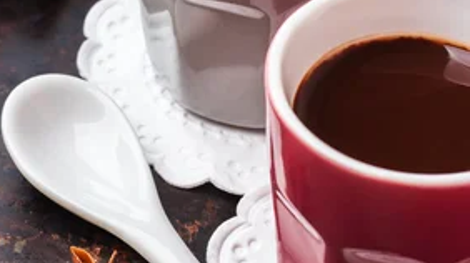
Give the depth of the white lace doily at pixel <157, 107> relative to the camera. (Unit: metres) approximately 0.473 m
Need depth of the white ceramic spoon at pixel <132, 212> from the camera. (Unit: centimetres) approximately 44.4 cm
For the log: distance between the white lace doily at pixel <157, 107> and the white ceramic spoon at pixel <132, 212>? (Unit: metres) approximately 0.037 m
